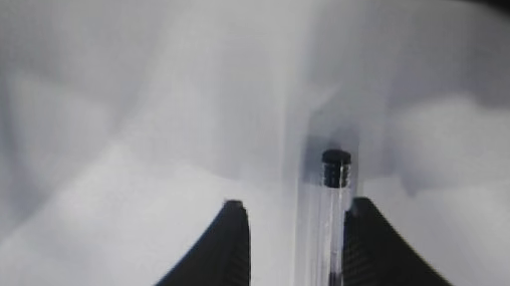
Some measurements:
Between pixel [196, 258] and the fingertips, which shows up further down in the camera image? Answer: Pixel [196, 258].
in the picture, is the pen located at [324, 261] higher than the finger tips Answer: No.
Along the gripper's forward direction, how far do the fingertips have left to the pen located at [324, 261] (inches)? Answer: 0.8 in.
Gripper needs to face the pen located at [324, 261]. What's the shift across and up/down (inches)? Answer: 0.4 in right and 1.3 in down.
